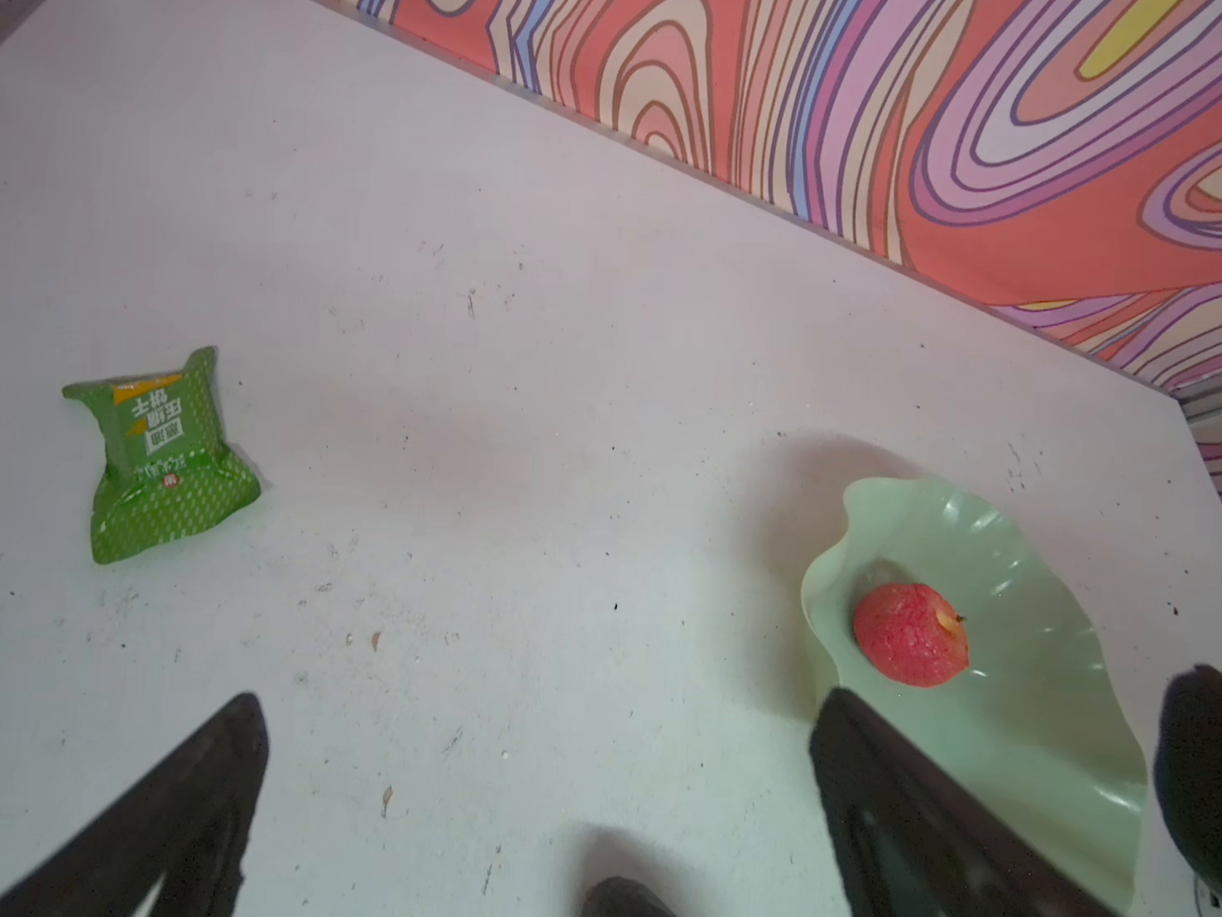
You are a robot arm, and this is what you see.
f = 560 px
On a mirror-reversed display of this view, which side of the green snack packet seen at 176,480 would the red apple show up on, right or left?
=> Left
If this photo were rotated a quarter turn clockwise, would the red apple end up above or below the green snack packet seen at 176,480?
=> Below
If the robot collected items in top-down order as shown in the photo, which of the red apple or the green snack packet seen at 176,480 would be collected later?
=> The red apple
